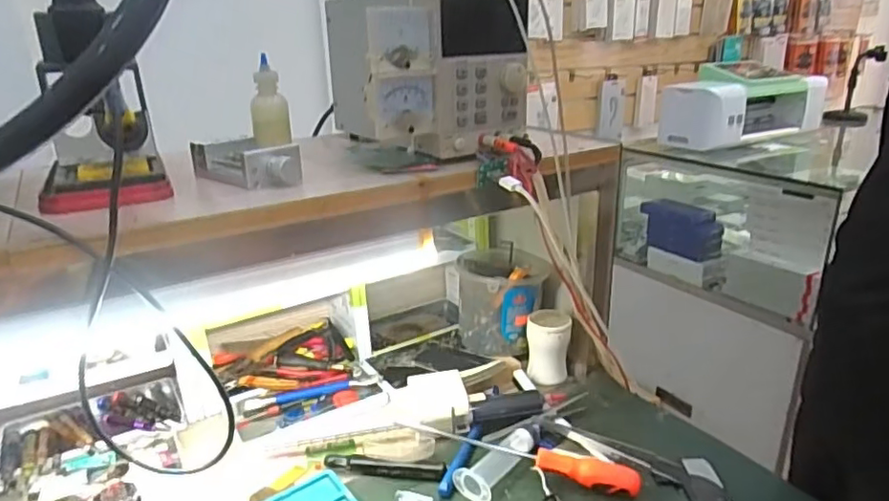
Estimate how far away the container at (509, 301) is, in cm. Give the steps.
Edge pixels: (504, 247), (504, 356)
Actual size across the line of sight ≈ 15.2 cm
Size in pixels = 356 - 247 = 109 px
Focal length ≈ 590 px
Depth = focal length * actual size / size in pixels = 590 * 15.2 / 109 = 82.3 cm
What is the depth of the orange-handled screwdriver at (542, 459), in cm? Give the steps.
Edge pixels: (396, 423), (641, 485)
Actual size across the line of sight ≈ 26.0 cm
Size in pixels = sqrt((641 - 396)^2 + (485 - 423)^2) = 253 px
Depth = focal length * actual size / size in pixels = 590 * 26.0 / 253 = 60.6 cm
